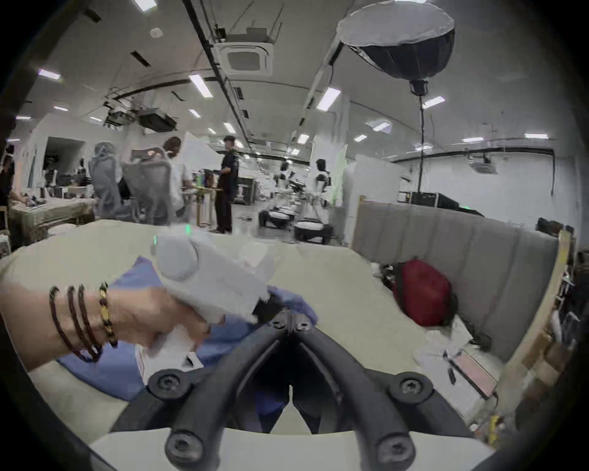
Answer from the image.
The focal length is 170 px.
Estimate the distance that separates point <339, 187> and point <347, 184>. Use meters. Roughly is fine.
I get 0.24m.
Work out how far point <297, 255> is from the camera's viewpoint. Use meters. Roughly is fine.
Close to 0.86m.
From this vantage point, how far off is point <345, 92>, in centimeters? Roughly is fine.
About 473cm.
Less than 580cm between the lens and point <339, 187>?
yes
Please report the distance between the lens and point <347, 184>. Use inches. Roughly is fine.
It's roughly 135in from the lens.
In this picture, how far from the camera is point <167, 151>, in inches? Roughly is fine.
Approximately 48in.
